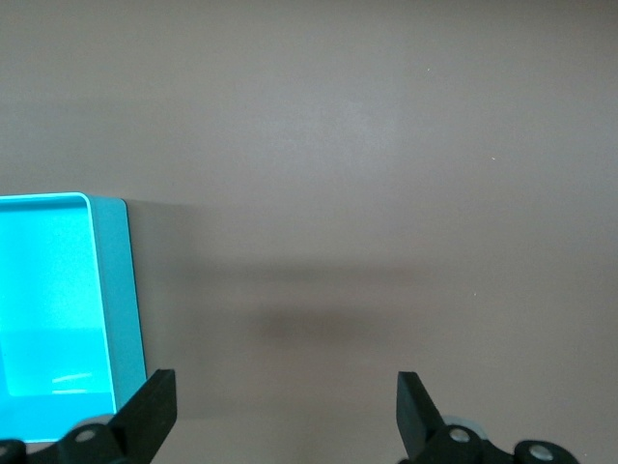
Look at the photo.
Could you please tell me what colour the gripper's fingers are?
They are black.
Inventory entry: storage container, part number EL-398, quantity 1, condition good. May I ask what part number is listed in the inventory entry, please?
It is EL-398.
Tell me how far into the scene the spot at pixel column 227, row 170 sits, measured from the camera.
About 532 millimetres
Camera distance of the tray at column 111, row 289?
About 482 millimetres
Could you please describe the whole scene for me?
The photo shows a plain, greyish surface with soft shadows and a faint sheen of light. An open, empty-looking bright blue container is partly in view at the left edge. Two black gripper fingers reach in from the bottom of the picture.
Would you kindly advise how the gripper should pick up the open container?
Please grip it gently by one of its side walls and keep it level as you lift.
